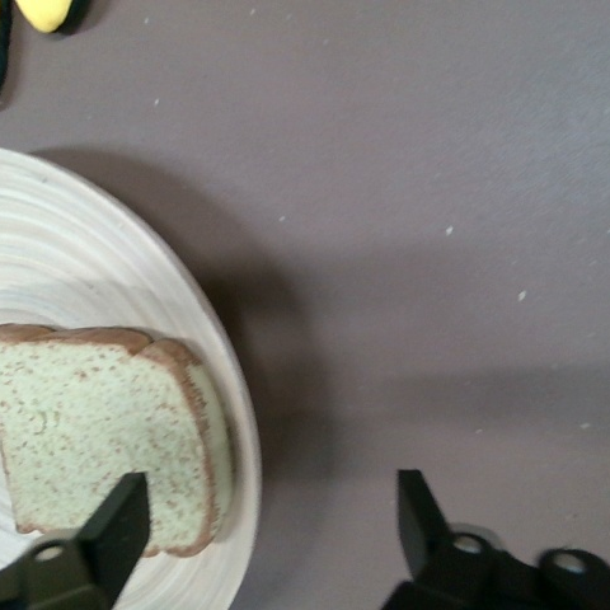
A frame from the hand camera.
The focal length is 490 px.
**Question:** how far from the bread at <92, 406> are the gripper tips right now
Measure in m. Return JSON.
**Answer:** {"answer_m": 0.111}

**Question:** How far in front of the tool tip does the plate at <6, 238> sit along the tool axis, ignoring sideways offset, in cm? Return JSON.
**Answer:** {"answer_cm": 9.1}

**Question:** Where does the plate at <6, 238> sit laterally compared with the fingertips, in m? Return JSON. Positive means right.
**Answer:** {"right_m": -0.137}

